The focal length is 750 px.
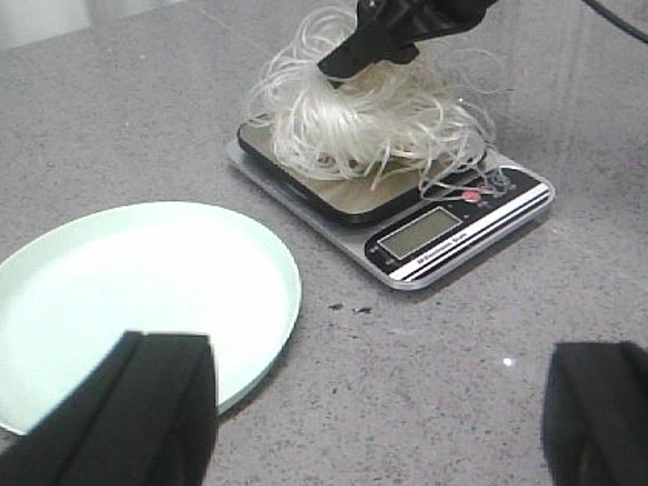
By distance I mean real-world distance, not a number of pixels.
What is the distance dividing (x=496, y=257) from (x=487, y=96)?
0.699 feet

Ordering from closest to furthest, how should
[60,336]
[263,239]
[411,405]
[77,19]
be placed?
[411,405]
[60,336]
[263,239]
[77,19]

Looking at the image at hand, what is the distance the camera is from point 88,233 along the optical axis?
1.621 ft

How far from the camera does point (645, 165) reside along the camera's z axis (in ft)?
1.790

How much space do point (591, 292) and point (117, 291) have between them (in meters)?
0.284

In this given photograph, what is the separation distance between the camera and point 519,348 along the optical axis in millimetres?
417

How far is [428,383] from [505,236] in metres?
0.120

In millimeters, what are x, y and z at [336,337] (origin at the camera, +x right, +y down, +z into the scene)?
(7, 54, 431)

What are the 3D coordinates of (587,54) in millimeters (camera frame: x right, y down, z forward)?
(247, -177, 686)

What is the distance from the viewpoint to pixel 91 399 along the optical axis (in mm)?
96

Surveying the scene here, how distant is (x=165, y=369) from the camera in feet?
0.334

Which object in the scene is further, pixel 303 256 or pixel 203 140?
pixel 203 140

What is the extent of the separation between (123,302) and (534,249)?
25.6cm

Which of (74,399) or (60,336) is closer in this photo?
(74,399)

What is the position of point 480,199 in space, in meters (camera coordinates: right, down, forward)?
(0.103, -0.029, 0.488)

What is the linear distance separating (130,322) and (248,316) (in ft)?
0.223

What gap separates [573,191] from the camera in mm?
526

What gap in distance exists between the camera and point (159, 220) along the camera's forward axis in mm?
500

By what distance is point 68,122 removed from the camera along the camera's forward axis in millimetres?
635

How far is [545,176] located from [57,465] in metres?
0.501

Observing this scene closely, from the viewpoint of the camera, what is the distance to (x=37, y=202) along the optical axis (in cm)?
55.0

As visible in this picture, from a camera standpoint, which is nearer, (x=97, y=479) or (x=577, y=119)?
(x=97, y=479)

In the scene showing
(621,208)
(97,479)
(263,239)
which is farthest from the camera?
(621,208)
